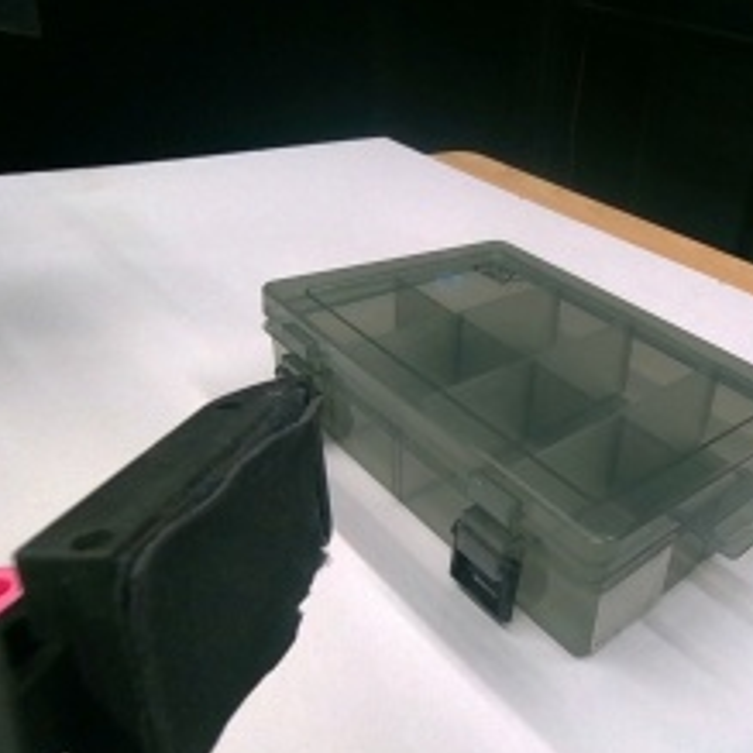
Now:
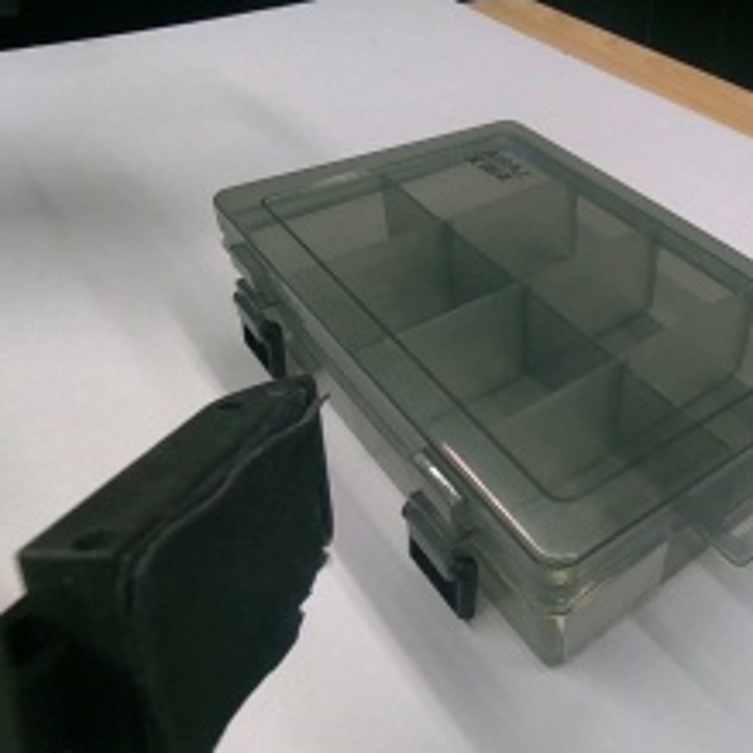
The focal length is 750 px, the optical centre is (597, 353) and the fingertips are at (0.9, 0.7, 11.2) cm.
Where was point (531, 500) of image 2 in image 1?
[573, 501]
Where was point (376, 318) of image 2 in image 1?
[424, 378]
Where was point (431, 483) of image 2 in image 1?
[489, 494]
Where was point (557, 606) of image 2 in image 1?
[598, 585]
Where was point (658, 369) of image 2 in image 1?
[649, 420]
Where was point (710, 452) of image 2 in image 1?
[698, 475]
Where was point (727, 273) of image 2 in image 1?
[690, 355]
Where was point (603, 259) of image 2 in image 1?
[583, 349]
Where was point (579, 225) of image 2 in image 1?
[561, 322]
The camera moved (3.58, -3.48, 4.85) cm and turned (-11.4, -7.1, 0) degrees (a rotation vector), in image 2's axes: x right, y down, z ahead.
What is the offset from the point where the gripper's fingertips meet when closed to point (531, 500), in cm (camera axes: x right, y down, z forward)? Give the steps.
Match in image 1: (573, 501)
Lens distortion: small
With the camera's turn undone = (573, 501) rotated by (11.4, 7.1, 0) degrees = (666, 350)
Disparity in y = 350 - 500 = -150 px
Pixels from centre = 350 - 353 = -3 px
Depth = (focal length · move down - pixels from centre · move ahead) / disparity = (750 · (-3.48) - (-3) · 4.85) / (-150) = (-2610 - (-14.55)) / (-150) = -2595.45 / (-150) = 17.3 cm
Right of the camera = (x - centre x) · depth / focal length = (531 - 597) · 17.3 / 750 = -1.5 cm
Down from the camera = (y - centre y) · depth / focal length = (500 - 353) · 17.3 / 750 = 3.4 cm
Offset = (right, down, depth) - fingertips = (-1.5, 3.4, 17.3) - (0.9, 0.7, 11.2) = (-2.4, 2.7, 6.1) cm
Between the fingers? no
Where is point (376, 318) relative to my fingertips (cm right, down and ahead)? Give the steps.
Match in image 1: (424, 378)
Lens distortion: small
With the camera's turn undone = (424, 378) rotated by (11.4, 7.1, 0) degrees = (518, 228)
Disparity in x = 518 - 376 = 142 px
Pixels from centre = 518 - 597 = -79 px
Depth = (focal length · move right - pixels from centre · move ahead) / disparity = (750 · 3.58 - (-79) · 4.85) / 142 = (2685 - (-383.15)) / 142 = 3068.15 / 142 = 21.6 cm
Right of the camera = (x - centre x) · depth / focal length = (376 - 597) · 21.6 / 750 = -6.4 cm
Down from the camera = (y - centre y) · depth / focal length = (318 - 353) · 21.6 / 750 = -1.0 cm
Offset = (right, down, depth) - fingertips = (-6.4, -1.0, 21.6) - (0.9, 0.7, 11.2) = (-7.3, -1.7, 10.4) cm
Between the fingers? no
